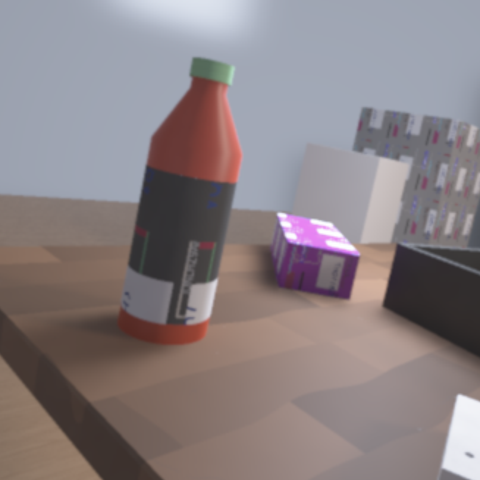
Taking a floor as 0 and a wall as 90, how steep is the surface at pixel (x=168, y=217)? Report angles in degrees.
90
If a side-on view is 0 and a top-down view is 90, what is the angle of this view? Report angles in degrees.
12
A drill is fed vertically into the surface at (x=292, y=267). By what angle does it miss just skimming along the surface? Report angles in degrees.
0
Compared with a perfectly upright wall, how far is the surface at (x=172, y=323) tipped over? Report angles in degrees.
1
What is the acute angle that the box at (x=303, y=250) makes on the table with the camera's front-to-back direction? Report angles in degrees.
2
